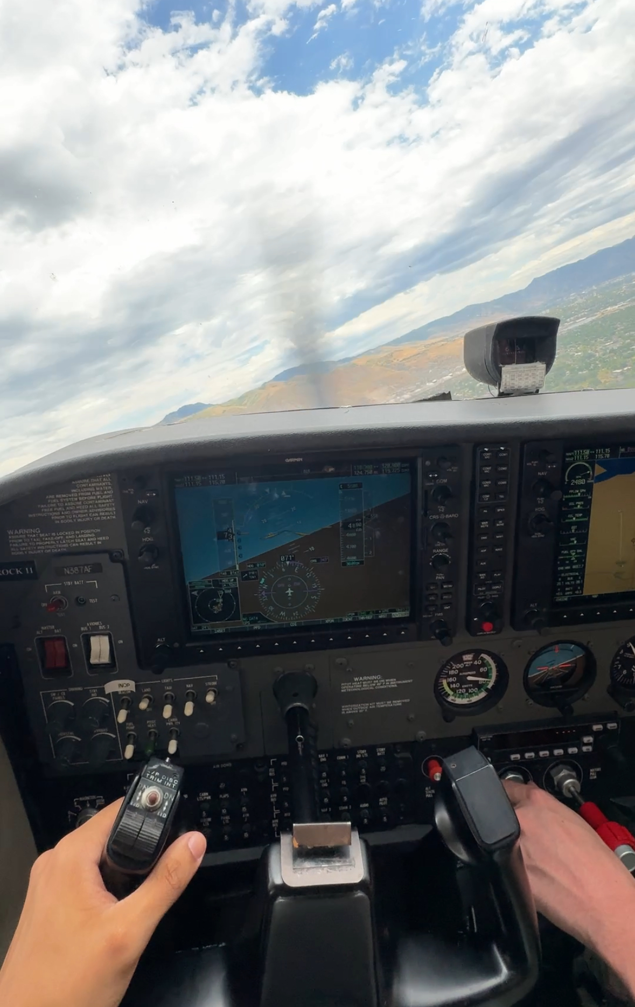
Input: I want to know how far the spot at (332, 796) is from the camera. Tell me briefly.
Output: 761 mm.
Input: Estimate the camera's range to the analog airspeed indicator near (471, 682). Tell me briefly.
Output: 748 mm, roughly.
Input: What distance separates the spot at (493, 519) from the camera? Answer in a sentence.
Output: I'd say 672 mm.
Input: Where along the depth axis is the spot at (267, 587), counting from the camera? Tell me briefly.
Output: Depth: 686 mm.
Input: Find the distance between the spot at (539, 675) and the camera. Tell me briefly.
Output: About 752 mm from the camera.
